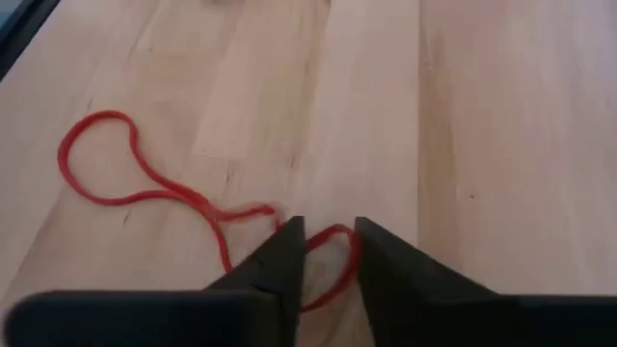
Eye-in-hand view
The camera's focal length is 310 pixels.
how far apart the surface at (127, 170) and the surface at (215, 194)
Around 32 mm.
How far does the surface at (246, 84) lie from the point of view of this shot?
That's 121 mm.
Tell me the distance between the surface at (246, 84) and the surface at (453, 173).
Around 83 mm.
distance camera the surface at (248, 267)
68 mm.
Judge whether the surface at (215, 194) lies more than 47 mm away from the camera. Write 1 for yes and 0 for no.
1
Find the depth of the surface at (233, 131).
Somewhere near 112 mm.
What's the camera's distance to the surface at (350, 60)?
It's about 126 mm away.
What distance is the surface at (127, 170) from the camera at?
Its depth is about 106 mm.
